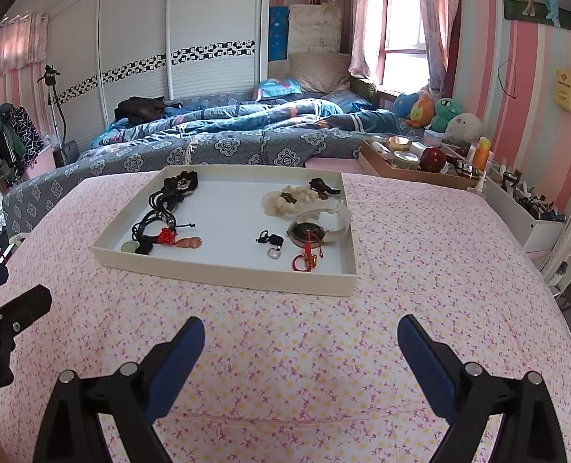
I want the one farther from the camera, the shallow white tray at (225, 272) or the cream scrunchie at (286, 200). Tell me briefly.
Answer:
The cream scrunchie, by depth.
Need depth of the red-knot pendant at (181, 243) from the camera. Tell me briefly.
Answer:
Roughly 0.301 m from the viewpoint.
Please report the distance between the lens and the spot at pixel (422, 431). Tell me briefly.
Answer:
0.129 m from the camera.
Please report the distance between the lens and the spot at pixel (226, 324). Tell me briefly.
Answer:
Maybe 0.220 m.
Under 0.54 m from the camera, the spot at pixel (189, 242)?
Answer:
yes
Next, the distance between the shallow white tray at (225, 272) and the red-knot pendant at (181, 243). Tell me briefly.
Answer:
Estimated: 0.097 m.
Which of these two is further from the camera: the spot at pixel (473, 226), the spot at pixel (461, 79)? Tell me briefly.
Answer:
The spot at pixel (461, 79), I'd say.
Can you measure the cream scrunchie at (286, 200) to the spot at pixel (149, 430)? Tell me briefly.
Answer:
They're about 0.336 m apart.
